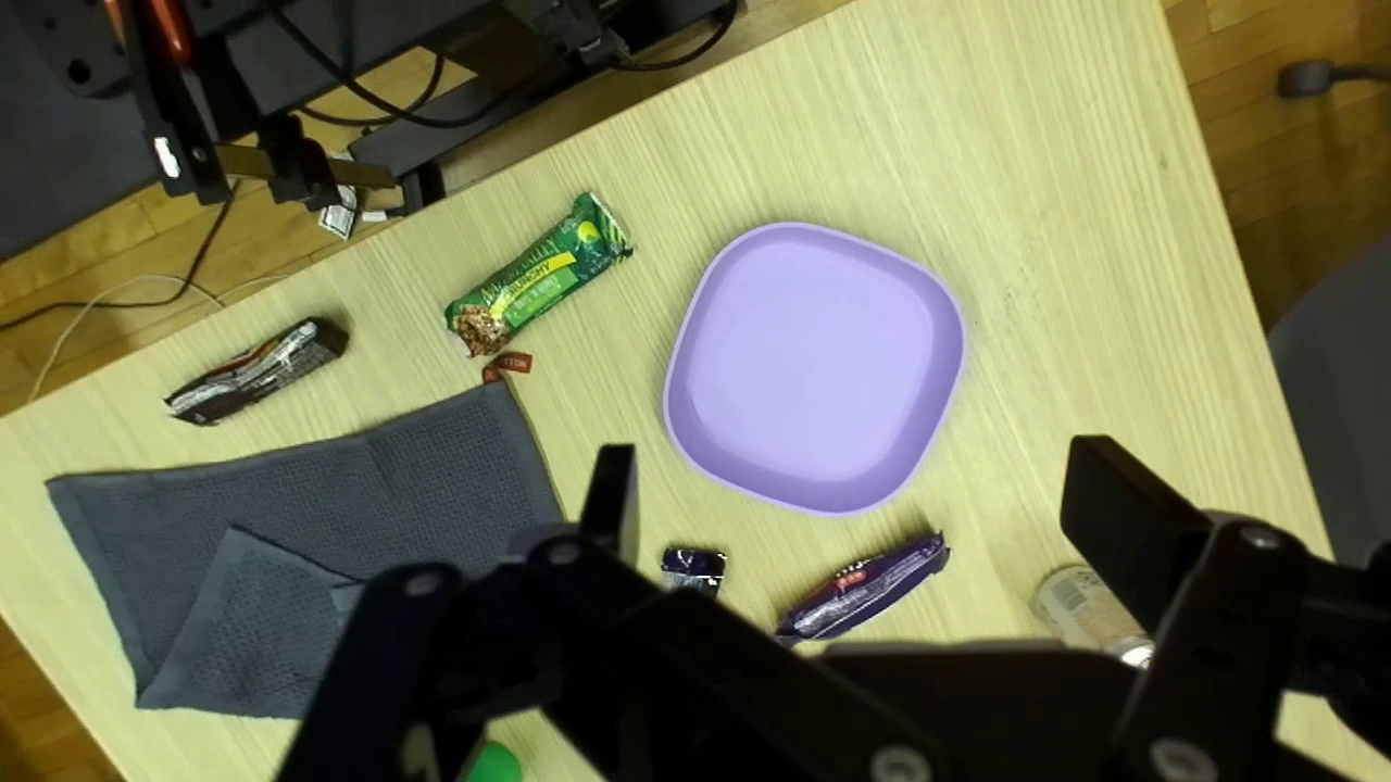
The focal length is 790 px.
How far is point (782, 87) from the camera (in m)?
0.504
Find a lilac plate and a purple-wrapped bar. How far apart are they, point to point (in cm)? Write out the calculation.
Lilac plate: pixel (815, 370), depth ≈ 54.7 cm
Purple-wrapped bar: pixel (865, 589), depth ≈ 55.8 cm
Difference across the image ≈ 15.8 cm
Depth difference = 55.8 - 54.7 = 1.1 cm
Distance = √(difference across the image² + depth difference²) = √(15.8² + 1.1²) = 15.8 cm
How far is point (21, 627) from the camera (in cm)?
58.9
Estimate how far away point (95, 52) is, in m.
0.402
